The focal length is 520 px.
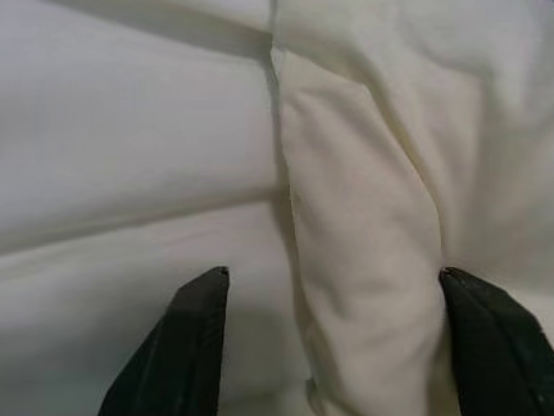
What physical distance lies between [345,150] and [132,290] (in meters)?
0.05

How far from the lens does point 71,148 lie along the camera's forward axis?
0.10m

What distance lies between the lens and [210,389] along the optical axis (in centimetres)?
8.6

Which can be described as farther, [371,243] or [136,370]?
[371,243]

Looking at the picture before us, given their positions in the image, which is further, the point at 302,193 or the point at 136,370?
the point at 302,193

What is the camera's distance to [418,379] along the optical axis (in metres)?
0.10

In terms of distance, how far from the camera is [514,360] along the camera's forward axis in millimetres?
76

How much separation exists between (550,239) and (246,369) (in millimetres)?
69

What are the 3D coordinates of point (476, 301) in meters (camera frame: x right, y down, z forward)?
(0.034, 0.016, 0.088)

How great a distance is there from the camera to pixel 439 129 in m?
0.10

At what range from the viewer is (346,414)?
100 millimetres

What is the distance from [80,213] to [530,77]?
0.09 meters

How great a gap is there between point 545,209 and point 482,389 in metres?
0.04

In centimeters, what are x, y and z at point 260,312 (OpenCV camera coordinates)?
(-0.3, 2.1, 10.5)

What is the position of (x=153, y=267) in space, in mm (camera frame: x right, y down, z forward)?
(-26, 13, 110)

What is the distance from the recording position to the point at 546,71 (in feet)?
0.32

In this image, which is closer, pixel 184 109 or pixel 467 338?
pixel 467 338

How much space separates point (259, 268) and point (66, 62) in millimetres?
56

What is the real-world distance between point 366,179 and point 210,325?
0.04 m

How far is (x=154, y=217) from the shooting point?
106 mm

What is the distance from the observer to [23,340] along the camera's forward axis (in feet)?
0.30
